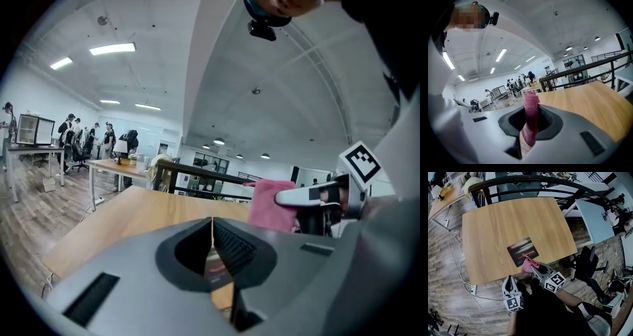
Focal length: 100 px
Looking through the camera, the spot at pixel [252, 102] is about 9 feet away.
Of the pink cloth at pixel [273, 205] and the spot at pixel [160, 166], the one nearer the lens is the pink cloth at pixel [273, 205].
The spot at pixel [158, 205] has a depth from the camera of 2 feet.
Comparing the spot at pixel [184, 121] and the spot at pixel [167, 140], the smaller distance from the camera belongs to the spot at pixel [184, 121].
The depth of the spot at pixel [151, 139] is 15 feet.
